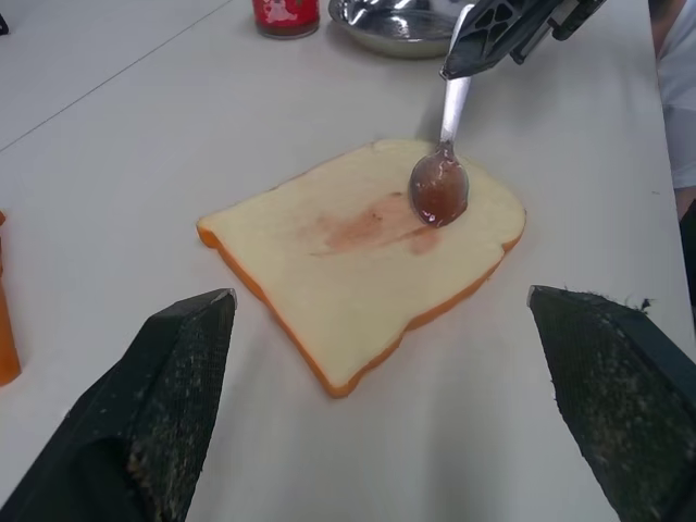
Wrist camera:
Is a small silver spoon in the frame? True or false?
True
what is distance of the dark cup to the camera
I'd need a view that shows the dark cup, and this one doesn't.
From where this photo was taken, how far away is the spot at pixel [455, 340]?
17.7 cm
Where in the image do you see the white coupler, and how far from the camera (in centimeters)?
I'd need a view that shows the white coupler, and this one doesn't.
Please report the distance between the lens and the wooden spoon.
I can't find the wooden spoon in this picture.
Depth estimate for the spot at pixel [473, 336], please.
17.8 cm
